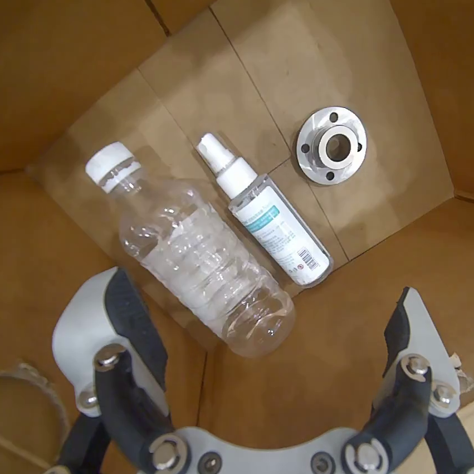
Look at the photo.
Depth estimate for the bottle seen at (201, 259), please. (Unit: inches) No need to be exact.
Around 8 in.
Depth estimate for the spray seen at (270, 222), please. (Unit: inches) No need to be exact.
Around 8 in.
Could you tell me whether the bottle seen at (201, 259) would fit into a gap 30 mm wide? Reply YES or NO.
NO
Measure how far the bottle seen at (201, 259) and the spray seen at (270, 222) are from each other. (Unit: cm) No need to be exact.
About 6 cm apart.
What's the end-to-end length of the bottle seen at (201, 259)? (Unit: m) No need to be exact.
0.19 m end to end.
